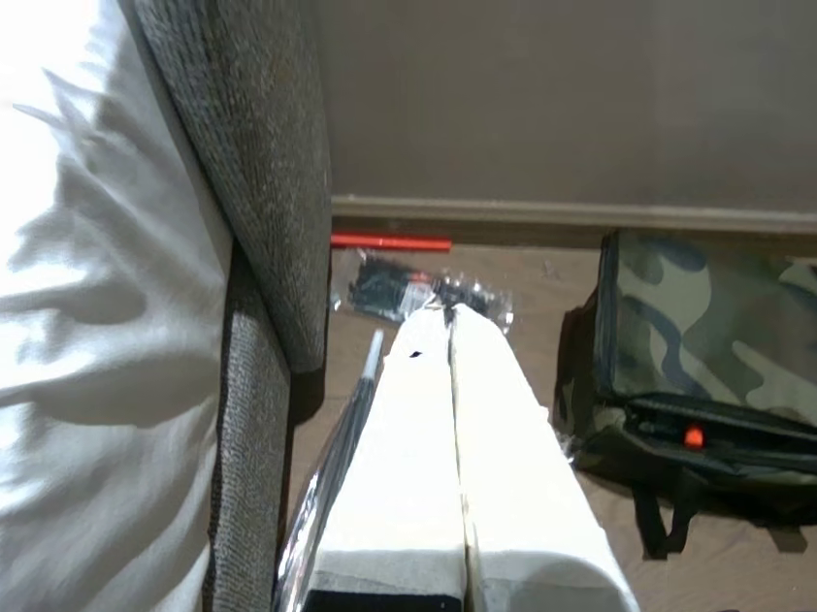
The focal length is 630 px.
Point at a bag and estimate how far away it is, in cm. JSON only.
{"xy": [749, 401], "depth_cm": 59.4}
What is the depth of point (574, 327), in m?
0.757
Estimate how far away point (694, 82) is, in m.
0.628
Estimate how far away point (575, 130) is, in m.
0.693
